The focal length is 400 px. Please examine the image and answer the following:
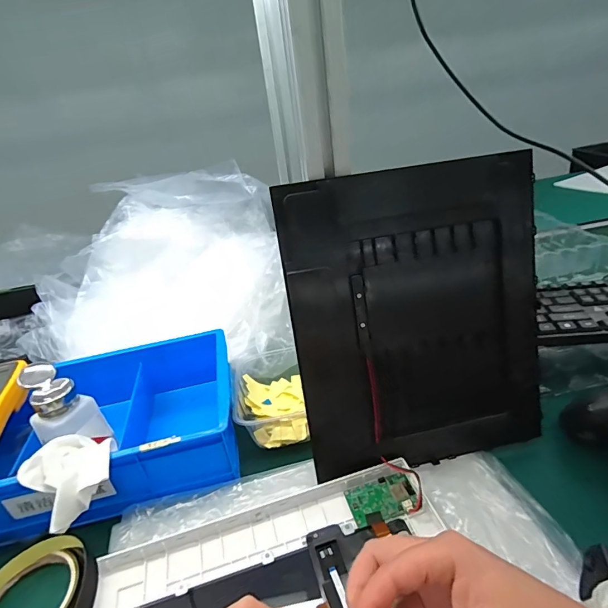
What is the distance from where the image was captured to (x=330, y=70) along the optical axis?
749 millimetres

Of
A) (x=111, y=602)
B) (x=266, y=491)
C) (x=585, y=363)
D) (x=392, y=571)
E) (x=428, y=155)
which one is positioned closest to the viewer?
(x=392, y=571)

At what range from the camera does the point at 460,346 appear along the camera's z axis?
399 mm

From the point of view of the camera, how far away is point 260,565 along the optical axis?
34.9 centimetres

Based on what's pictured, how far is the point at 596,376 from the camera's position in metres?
0.499

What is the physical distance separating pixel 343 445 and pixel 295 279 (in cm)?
17.1

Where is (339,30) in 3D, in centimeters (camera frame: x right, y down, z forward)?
(6.1, -47.4, 70.2)

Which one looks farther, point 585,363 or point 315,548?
point 585,363

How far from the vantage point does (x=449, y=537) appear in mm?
205

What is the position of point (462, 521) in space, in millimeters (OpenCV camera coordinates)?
(141, 194, 362)

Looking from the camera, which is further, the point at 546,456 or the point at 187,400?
the point at 187,400

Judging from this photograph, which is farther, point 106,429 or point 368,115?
point 368,115

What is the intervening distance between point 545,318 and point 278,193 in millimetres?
365

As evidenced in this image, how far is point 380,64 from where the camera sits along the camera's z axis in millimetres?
696

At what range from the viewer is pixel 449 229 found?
0.367 m

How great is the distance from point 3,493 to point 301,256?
370 mm

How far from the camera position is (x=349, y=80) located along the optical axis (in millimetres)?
745

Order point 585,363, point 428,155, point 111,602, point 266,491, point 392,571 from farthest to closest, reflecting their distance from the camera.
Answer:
1. point 428,155
2. point 585,363
3. point 266,491
4. point 111,602
5. point 392,571

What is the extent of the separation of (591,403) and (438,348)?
0.164 metres

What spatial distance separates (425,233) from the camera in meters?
0.368

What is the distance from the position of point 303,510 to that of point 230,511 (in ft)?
0.237

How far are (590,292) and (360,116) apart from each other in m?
0.500

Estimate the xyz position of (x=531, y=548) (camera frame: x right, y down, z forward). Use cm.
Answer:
(18.8, 20.2, 33.4)
